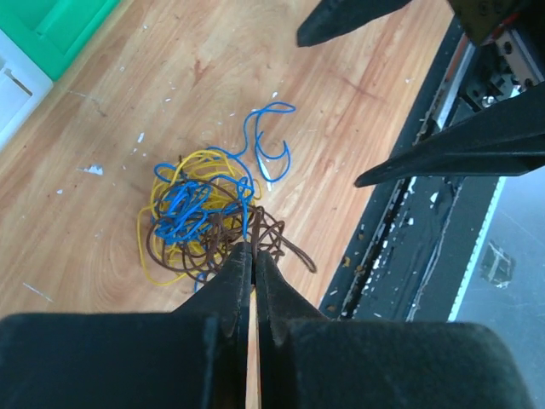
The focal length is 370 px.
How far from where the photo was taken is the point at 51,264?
0.249 meters

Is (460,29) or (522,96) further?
(460,29)

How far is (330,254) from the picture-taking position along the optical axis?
35.1 centimetres

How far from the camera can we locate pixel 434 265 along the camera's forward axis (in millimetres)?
405

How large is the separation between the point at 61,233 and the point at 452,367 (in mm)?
276

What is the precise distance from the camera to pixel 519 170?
17.0 centimetres

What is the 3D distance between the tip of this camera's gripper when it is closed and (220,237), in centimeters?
12.8

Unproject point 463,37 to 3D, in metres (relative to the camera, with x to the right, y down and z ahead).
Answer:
(0.228, -0.200, 0.450)

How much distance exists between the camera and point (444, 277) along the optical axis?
1.347 feet

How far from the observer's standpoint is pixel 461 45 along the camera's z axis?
44.7 cm

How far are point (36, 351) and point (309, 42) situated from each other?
7.43 inches

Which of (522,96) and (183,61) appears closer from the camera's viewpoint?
(522,96)

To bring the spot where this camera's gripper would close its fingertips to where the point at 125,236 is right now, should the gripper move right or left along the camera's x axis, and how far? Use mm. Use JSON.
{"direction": "left", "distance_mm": 103}

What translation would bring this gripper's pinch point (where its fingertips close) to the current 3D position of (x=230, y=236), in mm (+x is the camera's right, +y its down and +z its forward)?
(-24, 4, 126)

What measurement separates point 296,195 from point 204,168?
0.295 ft

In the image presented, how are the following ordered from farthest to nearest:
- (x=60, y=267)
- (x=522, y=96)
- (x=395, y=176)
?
(x=60, y=267) → (x=395, y=176) → (x=522, y=96)

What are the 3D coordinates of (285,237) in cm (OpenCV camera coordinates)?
(1.1, 2.9, 33.0)

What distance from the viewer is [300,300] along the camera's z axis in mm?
91

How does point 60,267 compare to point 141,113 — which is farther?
point 141,113

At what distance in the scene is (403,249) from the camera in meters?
0.391

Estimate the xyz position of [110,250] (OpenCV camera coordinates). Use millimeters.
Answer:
(-121, 34, 267)

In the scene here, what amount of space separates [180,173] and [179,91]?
0.223ft

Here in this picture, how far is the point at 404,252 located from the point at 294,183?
5.84 inches

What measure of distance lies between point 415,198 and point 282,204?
6.39 inches

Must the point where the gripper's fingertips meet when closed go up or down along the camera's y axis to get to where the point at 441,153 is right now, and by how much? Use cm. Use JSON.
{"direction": "up", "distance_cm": 4.0}

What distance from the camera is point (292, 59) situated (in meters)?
0.344

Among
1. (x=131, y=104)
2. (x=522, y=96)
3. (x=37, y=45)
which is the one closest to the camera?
(x=522, y=96)
